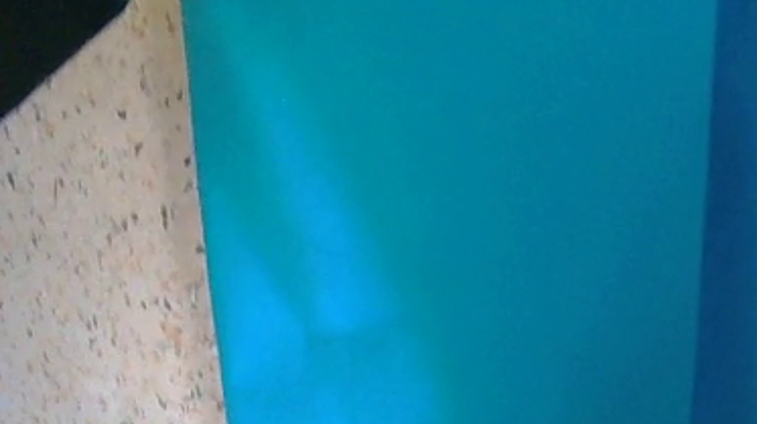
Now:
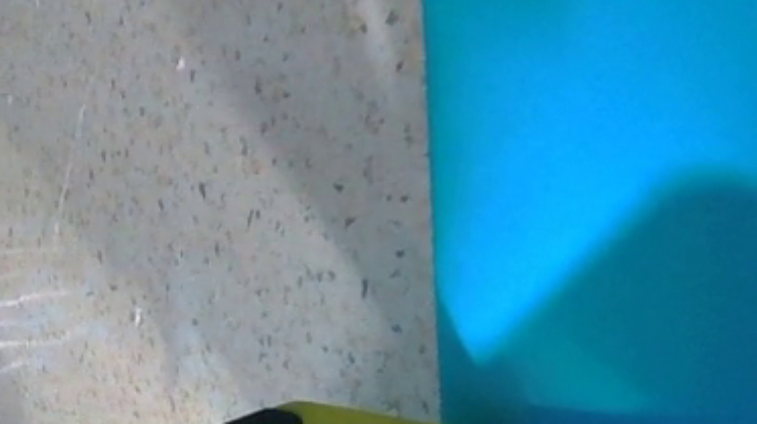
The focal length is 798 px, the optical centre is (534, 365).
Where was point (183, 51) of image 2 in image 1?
out of view
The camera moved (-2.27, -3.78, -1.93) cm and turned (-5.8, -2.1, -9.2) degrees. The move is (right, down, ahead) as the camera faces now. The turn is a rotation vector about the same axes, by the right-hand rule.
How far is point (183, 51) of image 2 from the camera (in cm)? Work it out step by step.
Same point in image 1: out of view, so can't triangulate
Depth by eye ≈ 20.3 cm
